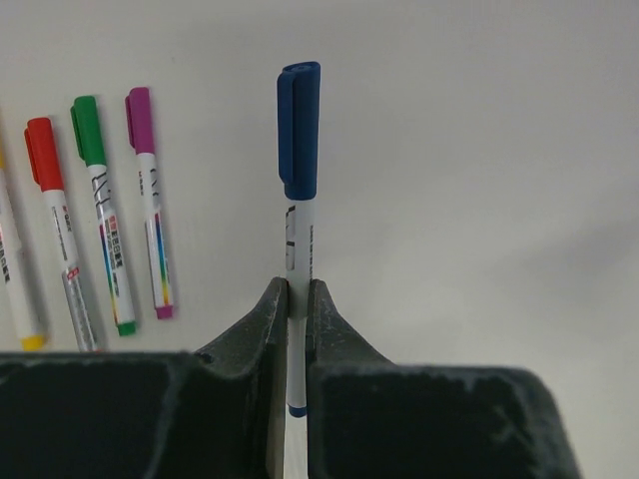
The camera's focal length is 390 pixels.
Assess if the point at 633,160 is at a larger distance from the camera than the yellow pen at 22,304. Reply YES or NO.
YES
Depth of the point at 418,40 minus depth of the point at 41,216? Use centimetres. Roughly is fine.
about 11 cm
the camera and the blue pen at 299,180 more than 16 cm apart? Reply YES or NO.
NO
distance from camera to the point at 159,209? Use centimetres. Roughly is fine.
about 24 cm
i need the depth for the point at 570,78
Use centimetres. Roughly is fine.
about 39 cm
how much further back is the point at 567,374 compared to the point at 164,290
Use centimetres. Roughly is fine.
about 10 cm
